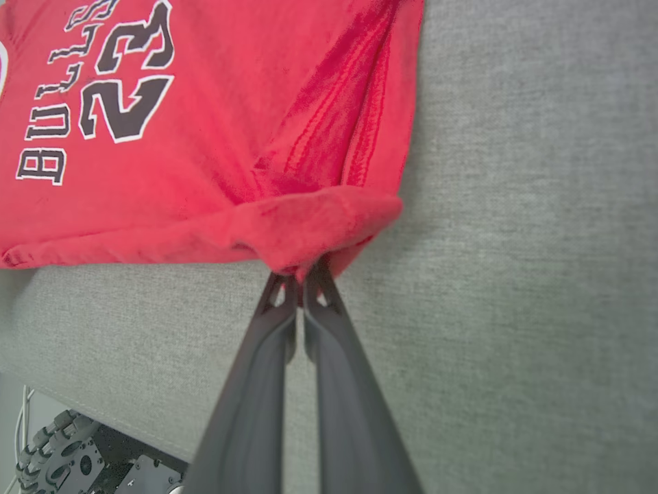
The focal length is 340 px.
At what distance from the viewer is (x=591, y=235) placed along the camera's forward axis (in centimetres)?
11.4

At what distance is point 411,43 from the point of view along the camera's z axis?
0.14 m

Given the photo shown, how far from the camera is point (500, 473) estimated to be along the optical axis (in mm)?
117

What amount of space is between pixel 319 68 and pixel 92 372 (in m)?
0.21

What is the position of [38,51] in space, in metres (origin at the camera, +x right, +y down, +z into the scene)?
(-0.251, -0.170, 0.257)

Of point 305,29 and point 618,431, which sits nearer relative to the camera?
point 618,431

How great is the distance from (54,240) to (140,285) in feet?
0.23

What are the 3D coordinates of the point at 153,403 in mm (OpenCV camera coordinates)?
(-96, 86, 175)

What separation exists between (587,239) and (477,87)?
6.6 cm

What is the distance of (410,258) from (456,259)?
16 mm

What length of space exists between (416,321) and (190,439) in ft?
0.43

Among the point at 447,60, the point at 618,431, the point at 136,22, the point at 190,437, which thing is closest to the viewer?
the point at 618,431

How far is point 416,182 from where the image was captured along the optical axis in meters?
0.13

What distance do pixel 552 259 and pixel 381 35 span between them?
10.7 cm

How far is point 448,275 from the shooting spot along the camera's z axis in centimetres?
12.6

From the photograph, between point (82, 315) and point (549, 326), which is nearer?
point (549, 326)

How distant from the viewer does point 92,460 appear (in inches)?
16.35

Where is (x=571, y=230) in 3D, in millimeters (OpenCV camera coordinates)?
(79, -6, 116)

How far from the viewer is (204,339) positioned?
16.0cm

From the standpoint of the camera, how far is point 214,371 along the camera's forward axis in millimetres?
158

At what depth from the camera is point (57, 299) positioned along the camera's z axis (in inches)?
7.97

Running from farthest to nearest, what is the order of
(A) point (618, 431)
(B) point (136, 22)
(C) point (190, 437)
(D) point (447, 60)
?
(B) point (136, 22) > (C) point (190, 437) > (D) point (447, 60) > (A) point (618, 431)
